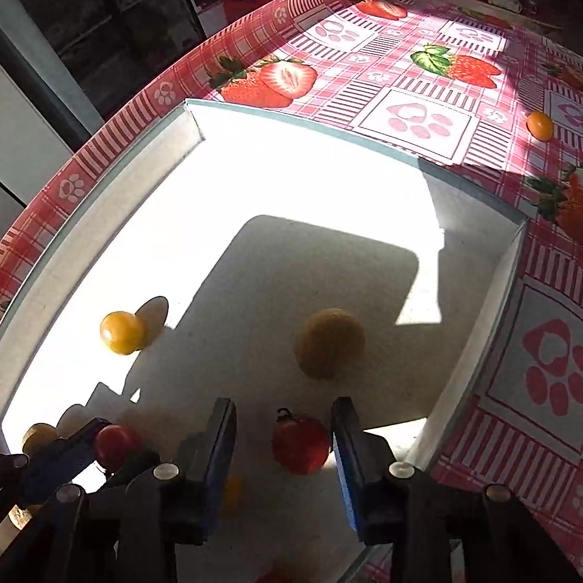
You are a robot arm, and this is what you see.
**Estimate the larger tan-yellow round fruit located at (330, 339)'s real width, not how big it looks in the image. Roughly is fine. Tell me briefly.**
That'd be about 3 cm.

**Depth-wise, the similar yellow-orange fruit located at (122, 329) or the larger tan-yellow round fruit located at (330, 339): which comes first? Tell me briefly.**
I'd say the larger tan-yellow round fruit.

**How far into the scene is the red fruit located at (300, 440), counting from the camera? Roughly is fine. Tell me briefly.**
Around 11 cm.

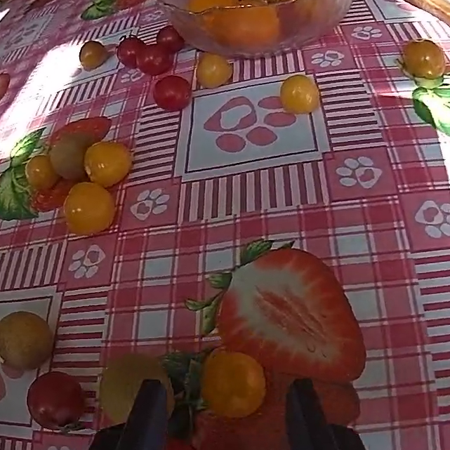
**Estimate the yellow tomato located at (233, 382)'s real width, not how big it looks in the image. Roughly is fine. Tell me briefly.**
That'd be about 2 cm.

**How far into the scene is the yellow tomato located at (233, 382), counting from the camera? Roughly is fine. Tell me briefly.**
Around 13 cm.

